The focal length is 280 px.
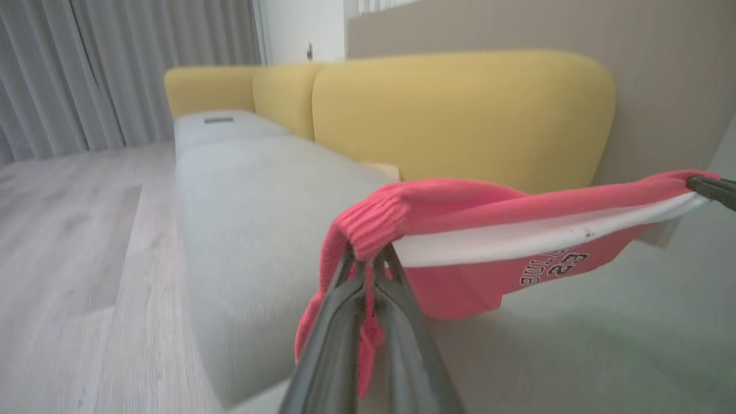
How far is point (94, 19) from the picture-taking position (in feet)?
7.377

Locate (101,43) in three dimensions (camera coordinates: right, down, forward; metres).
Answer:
(-2.359, -1.564, 2.338)

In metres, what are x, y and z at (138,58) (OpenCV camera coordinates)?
(-2.149, -1.513, 2.523)

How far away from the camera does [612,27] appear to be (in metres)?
0.604

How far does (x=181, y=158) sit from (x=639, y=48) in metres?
1.422

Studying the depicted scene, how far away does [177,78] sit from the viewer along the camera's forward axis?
209.6 centimetres

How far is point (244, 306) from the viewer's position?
397 millimetres

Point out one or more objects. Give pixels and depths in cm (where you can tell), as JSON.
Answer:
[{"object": "yellow backrest", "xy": [460, 115], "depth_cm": 65.6}, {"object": "garment", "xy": [488, 230]}]

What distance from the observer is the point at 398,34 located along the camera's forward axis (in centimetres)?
120.3

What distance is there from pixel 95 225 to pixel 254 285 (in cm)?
142.0

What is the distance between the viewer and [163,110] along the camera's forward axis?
2.792 meters

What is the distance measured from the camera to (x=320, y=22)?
5.669ft

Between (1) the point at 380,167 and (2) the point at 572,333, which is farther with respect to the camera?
(1) the point at 380,167

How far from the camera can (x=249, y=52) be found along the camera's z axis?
9.881 ft

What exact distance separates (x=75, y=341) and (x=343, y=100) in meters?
1.135

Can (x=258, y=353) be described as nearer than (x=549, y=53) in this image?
Yes

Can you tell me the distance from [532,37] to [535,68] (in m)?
0.337
